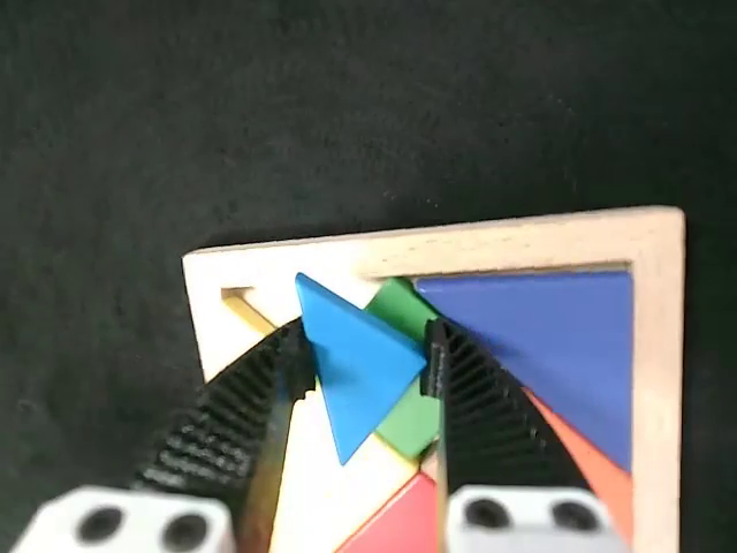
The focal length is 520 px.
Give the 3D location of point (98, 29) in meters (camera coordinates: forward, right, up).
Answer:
(0.151, -0.076, 0.068)

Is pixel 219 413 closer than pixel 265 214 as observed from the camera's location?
Yes

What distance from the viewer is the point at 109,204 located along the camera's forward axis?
0.164 metres

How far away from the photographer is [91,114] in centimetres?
15.8

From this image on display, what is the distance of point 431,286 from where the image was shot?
0.434ft

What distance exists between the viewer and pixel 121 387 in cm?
18.1

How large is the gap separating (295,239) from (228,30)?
0.192ft

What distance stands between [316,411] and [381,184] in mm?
71

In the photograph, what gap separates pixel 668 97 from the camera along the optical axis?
116 mm

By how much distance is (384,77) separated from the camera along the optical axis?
0.132 meters

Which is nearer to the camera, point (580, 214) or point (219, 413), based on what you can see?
point (219, 413)

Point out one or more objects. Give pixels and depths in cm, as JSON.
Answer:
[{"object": "dark blue triangle", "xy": [541, 334], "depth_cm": 12.8}, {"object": "light blue triangle", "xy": [358, 373], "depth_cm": 12.2}]

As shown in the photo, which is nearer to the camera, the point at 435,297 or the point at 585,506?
the point at 585,506

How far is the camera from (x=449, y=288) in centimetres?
13.1

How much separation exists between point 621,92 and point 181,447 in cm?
11.7

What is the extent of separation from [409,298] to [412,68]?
57 millimetres

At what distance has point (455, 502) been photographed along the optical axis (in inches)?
3.06

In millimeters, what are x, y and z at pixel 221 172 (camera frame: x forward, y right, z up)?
(151, -41, 27)
